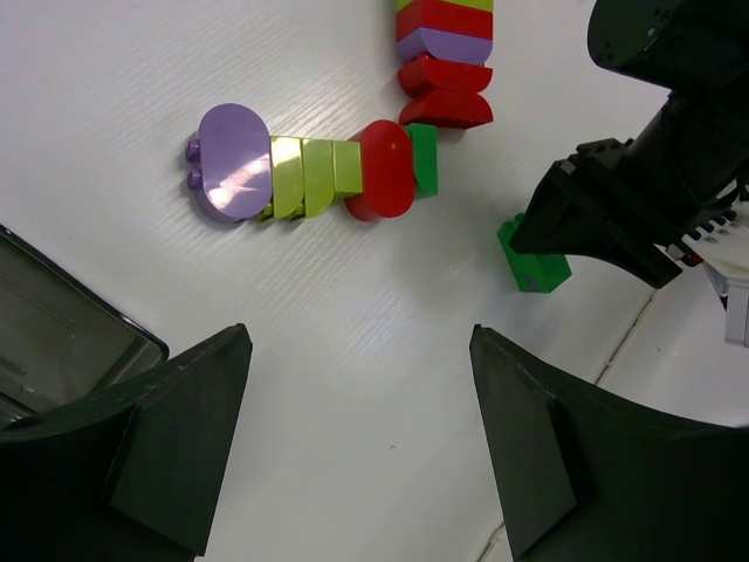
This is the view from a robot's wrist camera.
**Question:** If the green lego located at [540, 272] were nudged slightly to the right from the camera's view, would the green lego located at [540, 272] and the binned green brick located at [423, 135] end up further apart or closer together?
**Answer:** further apart

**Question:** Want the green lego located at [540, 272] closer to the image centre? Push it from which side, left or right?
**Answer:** right

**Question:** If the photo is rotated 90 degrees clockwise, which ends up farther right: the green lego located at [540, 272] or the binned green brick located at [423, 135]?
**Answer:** the binned green brick

